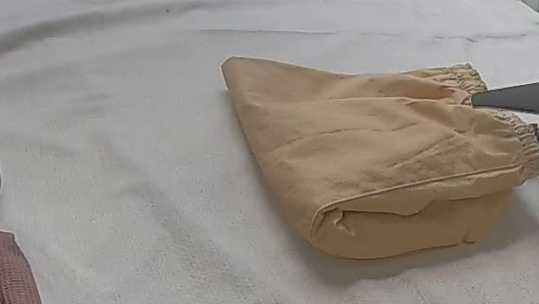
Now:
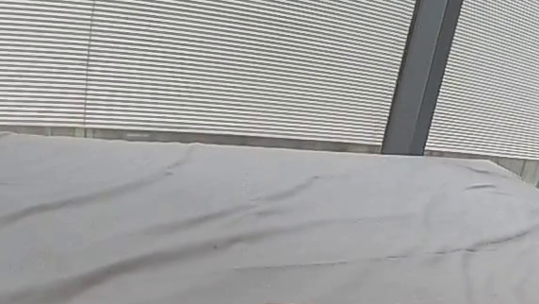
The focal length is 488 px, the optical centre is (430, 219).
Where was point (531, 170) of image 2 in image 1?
out of view
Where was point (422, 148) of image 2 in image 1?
out of view
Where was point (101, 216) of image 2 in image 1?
out of view
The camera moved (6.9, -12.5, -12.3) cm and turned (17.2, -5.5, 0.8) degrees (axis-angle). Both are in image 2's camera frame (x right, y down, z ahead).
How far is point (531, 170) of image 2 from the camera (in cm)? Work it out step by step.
Same point in image 1: out of view, so can't triangulate
Estimated depth: about 212.7 cm
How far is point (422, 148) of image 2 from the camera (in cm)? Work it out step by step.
Same point in image 1: out of view, so can't triangulate
Estimated depth: about 171.9 cm
